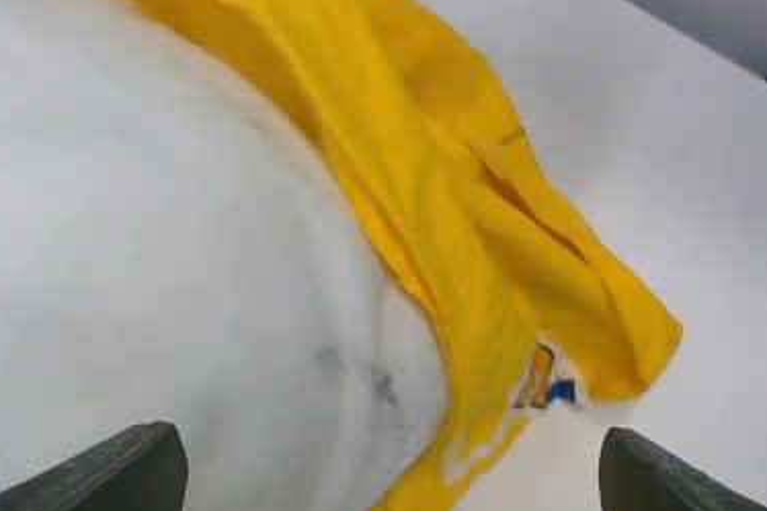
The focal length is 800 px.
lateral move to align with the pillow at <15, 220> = left: 92 mm
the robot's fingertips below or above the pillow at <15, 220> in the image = below
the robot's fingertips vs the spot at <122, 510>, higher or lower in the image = higher
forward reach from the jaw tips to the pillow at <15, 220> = 62 mm
